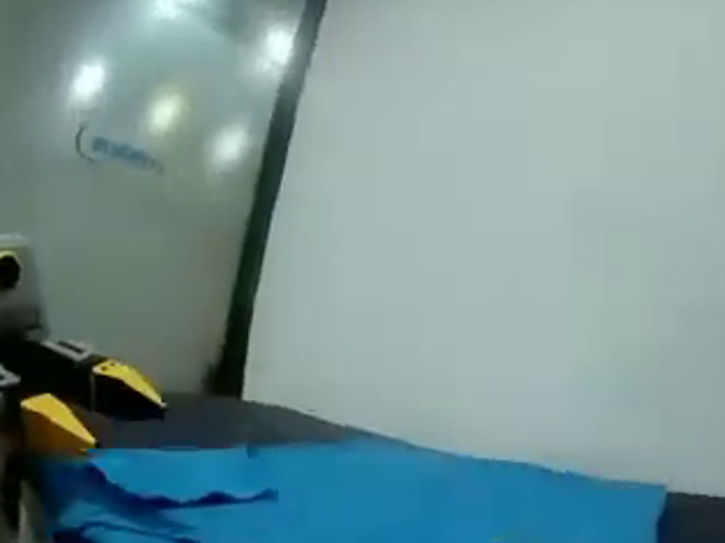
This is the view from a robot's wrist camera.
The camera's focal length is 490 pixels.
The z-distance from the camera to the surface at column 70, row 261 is 96.5 cm.
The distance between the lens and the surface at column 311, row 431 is 82.6 cm.
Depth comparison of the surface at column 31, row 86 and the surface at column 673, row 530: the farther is the surface at column 31, row 86.
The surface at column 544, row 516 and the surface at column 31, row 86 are 122.8 cm apart.
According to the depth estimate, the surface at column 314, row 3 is 148.8 cm from the camera.
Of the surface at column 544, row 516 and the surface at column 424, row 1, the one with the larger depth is the surface at column 424, row 1.
